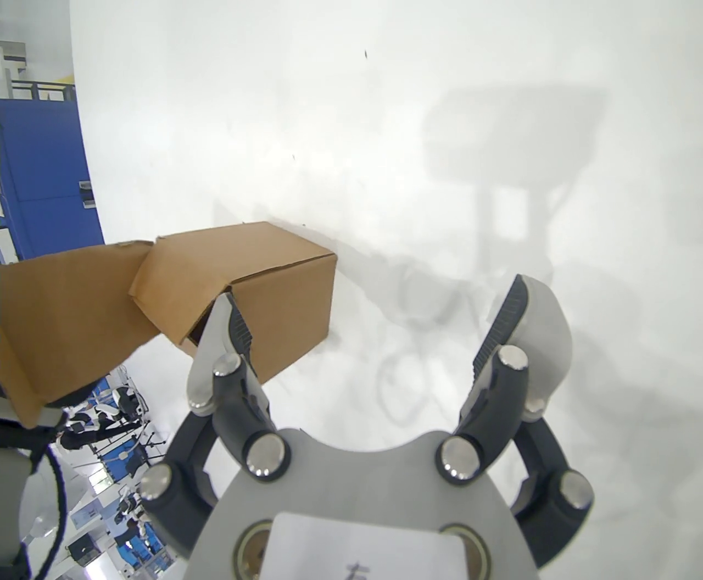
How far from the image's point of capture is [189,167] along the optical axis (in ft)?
0.83

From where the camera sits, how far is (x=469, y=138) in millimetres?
121

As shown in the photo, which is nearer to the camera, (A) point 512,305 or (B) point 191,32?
(A) point 512,305

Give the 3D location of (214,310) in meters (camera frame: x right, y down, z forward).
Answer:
(-0.056, 0.013, 0.103)

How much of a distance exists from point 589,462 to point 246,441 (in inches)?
6.92

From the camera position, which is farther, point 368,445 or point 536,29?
point 368,445

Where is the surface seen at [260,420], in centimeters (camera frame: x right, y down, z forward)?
(-2.5, 3.7, 6.8)

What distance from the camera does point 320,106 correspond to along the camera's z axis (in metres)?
0.16

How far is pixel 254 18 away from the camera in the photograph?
0.544ft

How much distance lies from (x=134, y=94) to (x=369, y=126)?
0.33m

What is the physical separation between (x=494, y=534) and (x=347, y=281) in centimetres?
14.9

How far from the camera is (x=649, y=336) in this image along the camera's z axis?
0.10 metres

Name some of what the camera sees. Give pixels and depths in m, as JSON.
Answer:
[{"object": "bench", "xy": [385, 110], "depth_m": 0.138}]

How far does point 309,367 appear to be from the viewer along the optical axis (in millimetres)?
239

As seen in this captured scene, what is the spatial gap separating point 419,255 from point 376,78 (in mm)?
97

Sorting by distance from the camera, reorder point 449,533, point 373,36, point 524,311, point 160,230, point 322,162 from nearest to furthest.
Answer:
point 449,533
point 524,311
point 373,36
point 322,162
point 160,230

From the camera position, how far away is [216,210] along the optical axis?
0.25 metres

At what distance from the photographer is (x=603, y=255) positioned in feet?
0.35
